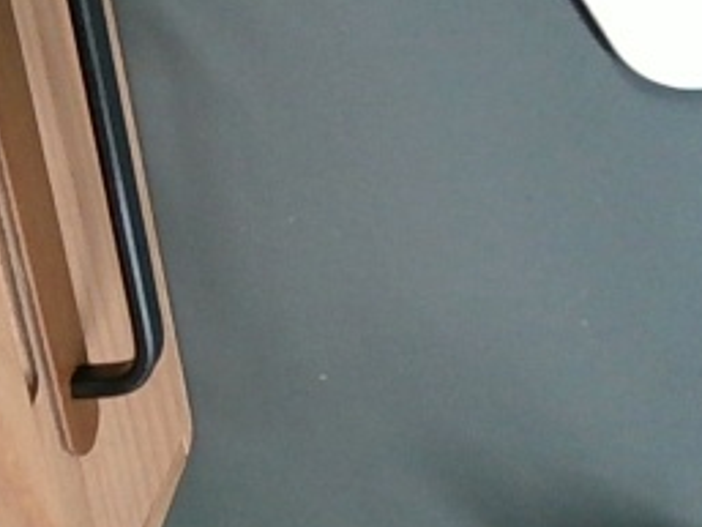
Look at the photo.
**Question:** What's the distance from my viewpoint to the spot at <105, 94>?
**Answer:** approx. 11.7 inches

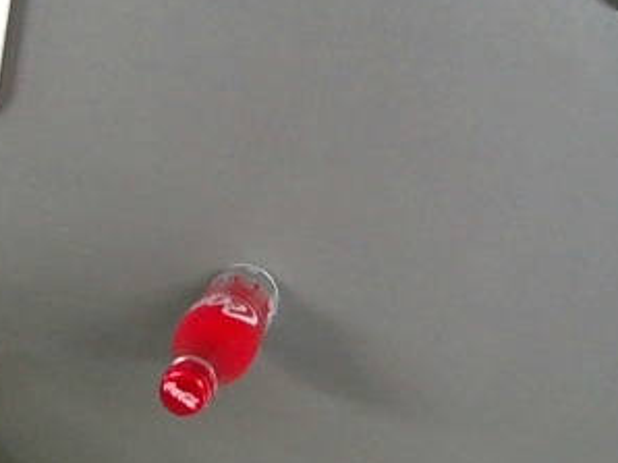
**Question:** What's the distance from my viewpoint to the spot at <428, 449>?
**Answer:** approx. 24.7 inches

